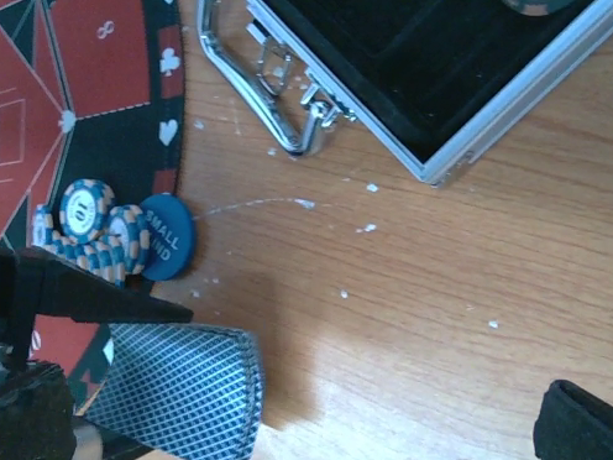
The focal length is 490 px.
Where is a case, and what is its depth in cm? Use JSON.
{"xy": [399, 29], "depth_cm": 20.6}
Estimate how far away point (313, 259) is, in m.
0.228
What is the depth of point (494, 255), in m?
0.189
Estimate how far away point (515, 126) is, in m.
0.187
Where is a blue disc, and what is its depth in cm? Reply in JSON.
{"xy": [172, 226], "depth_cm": 26.3}
